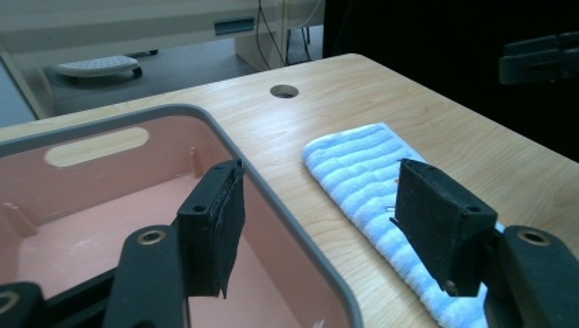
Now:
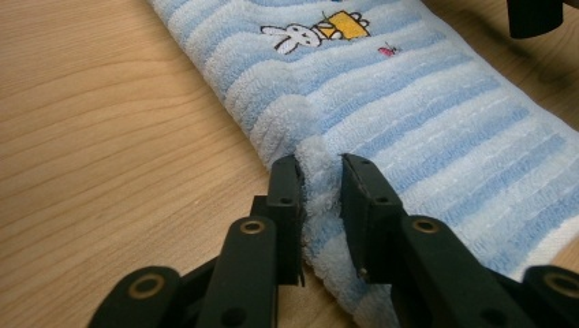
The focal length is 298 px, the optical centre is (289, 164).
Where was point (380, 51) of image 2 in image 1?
hidden
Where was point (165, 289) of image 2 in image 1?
on the gripper
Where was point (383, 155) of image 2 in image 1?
hidden
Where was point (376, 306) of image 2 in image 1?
out of view
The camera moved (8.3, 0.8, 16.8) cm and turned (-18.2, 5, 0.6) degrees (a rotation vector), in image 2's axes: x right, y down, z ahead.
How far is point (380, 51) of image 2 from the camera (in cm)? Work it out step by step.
Match in image 1: hidden, so can't triangulate
Estimated depth ≈ 13.5 cm
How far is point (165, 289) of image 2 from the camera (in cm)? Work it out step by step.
Match in image 1: it moves with the camera, so can't triangulate
Estimated depth ≈ 5.6 cm
